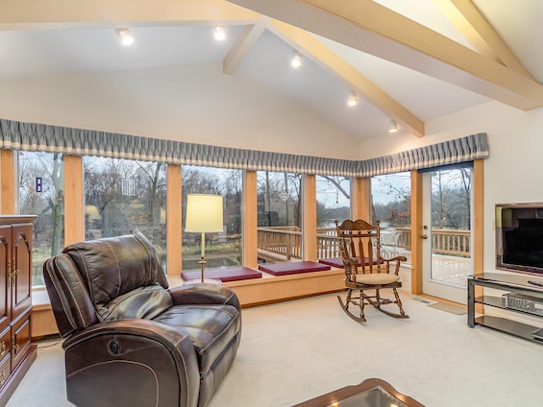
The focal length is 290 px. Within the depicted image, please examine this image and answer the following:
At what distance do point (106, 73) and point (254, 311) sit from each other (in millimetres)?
3223

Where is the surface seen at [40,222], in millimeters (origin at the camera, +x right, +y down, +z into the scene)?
(-2422, 197, 3094)

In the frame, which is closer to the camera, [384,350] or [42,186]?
[384,350]

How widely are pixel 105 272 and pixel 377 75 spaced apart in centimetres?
347

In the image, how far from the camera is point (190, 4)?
2.41m

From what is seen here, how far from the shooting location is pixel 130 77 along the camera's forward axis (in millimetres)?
3449

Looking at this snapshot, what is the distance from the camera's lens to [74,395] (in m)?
1.66

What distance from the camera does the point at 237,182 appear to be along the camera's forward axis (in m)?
4.25

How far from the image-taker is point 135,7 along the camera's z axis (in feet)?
7.33

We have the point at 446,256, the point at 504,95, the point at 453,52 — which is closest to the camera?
the point at 453,52

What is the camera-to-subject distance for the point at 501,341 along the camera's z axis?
106 inches

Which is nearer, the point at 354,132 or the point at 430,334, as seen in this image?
the point at 430,334

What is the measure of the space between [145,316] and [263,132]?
9.77 ft

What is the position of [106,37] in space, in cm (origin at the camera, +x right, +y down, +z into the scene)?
(-153, -153, 272)

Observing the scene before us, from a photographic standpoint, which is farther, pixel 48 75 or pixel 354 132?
pixel 354 132

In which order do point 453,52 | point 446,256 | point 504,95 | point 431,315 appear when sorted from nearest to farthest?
point 453,52 < point 504,95 < point 431,315 < point 446,256

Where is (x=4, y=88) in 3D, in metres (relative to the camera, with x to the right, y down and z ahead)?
(-2.59, -1.11, 2.86)

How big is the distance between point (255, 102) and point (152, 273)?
9.25 feet

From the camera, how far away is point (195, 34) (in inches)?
120

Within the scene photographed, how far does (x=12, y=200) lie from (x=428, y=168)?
493 centimetres

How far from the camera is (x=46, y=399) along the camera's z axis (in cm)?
186

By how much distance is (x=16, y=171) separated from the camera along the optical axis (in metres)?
3.00

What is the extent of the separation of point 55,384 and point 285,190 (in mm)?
3440
